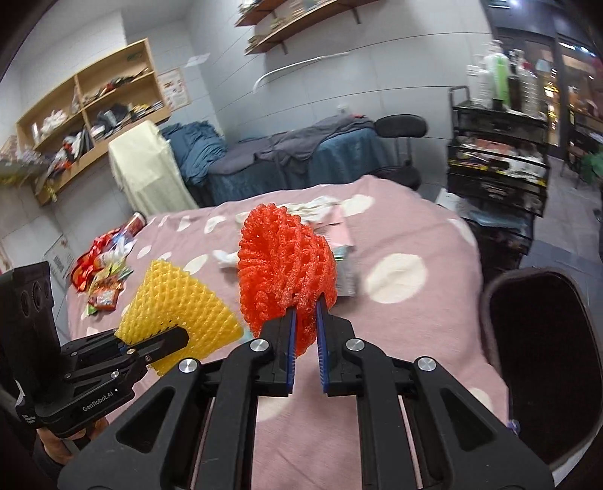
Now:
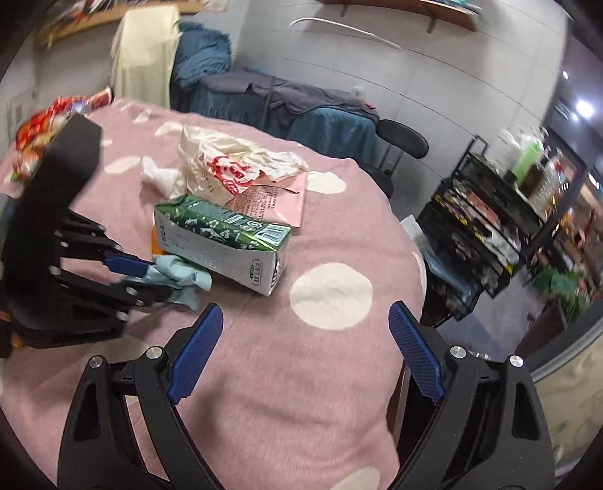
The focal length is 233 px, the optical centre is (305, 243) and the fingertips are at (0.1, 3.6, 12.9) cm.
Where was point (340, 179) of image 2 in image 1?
[367, 196]
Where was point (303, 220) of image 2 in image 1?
[353, 239]
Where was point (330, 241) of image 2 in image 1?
[379, 243]
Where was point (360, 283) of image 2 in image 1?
[412, 260]
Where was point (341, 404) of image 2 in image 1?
[431, 346]
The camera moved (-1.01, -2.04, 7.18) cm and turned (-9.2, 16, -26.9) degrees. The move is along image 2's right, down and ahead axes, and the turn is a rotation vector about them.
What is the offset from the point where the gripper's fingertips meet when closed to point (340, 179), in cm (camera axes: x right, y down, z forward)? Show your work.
Match in image 1: (367, 196)
Lens distortion: too large to triangulate
Depth by eye: about 32.8 cm
Right of the camera: about 5.0 cm
Down from the camera: about -9.4 cm
Offset = (right, down, depth) - fingertips = (5.0, -9.4, 32.8) - (0.1, 3.6, 12.9) = (4.9, -13.0, 19.9) cm
If I closed now, would that point be between the fingertips? no
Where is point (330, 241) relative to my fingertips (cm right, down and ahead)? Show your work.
Match in image 1: (379, 243)
Lens distortion: too large to triangulate
Depth by eye: about 23.5 cm
Right of the camera = (x - centre x) * depth / focal length = (330 - 305) * 23.5 / 233 = 2.5 cm
Down from the camera = (y - centre y) * depth / focal length = (241 - 243) * 23.5 / 233 = -0.2 cm
Offset = (right, down, depth) - fingertips = (2.5, -0.2, 23.5) - (0.1, 3.6, 12.9) = (2.4, -3.8, 10.6) cm
If I closed now, would that point be between the fingertips? no
